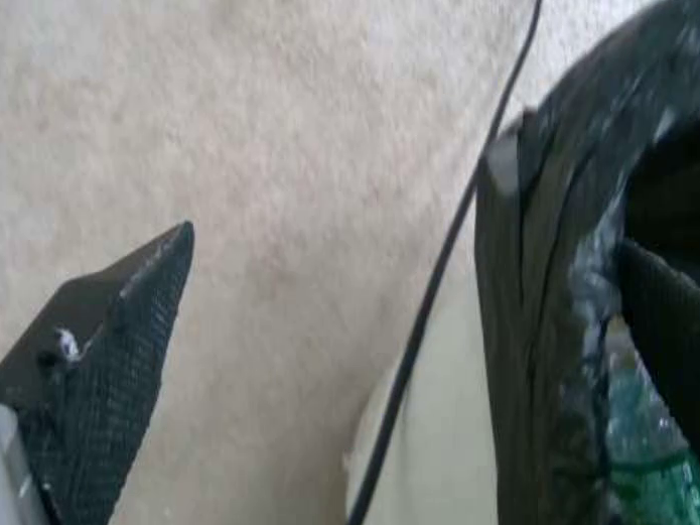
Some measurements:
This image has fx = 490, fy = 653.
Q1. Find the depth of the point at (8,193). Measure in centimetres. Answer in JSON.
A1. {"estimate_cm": 31.8}

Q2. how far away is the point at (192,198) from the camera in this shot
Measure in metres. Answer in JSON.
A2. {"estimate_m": 0.350}

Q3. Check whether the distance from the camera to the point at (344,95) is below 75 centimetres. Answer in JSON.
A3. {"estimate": true}

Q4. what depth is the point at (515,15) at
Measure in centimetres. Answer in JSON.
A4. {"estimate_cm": 49.0}

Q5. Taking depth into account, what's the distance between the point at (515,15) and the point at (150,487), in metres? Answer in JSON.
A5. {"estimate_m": 0.447}

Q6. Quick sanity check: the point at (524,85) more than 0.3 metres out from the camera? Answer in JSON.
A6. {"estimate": true}

